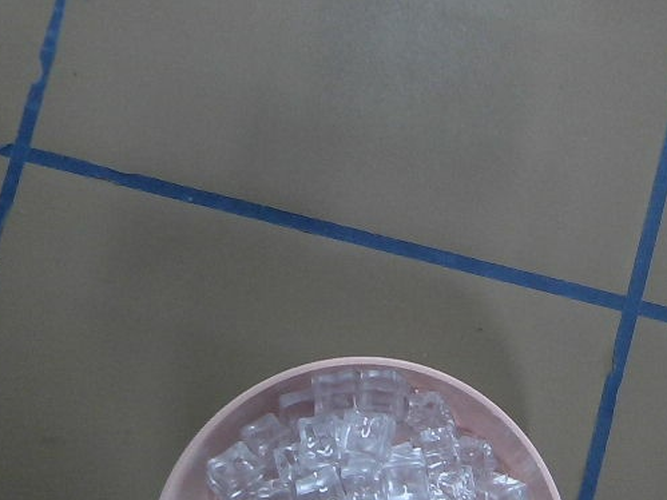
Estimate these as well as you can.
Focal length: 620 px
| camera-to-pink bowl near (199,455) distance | 31 cm. |
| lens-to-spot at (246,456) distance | 34 cm. |
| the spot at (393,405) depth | 33 cm. |
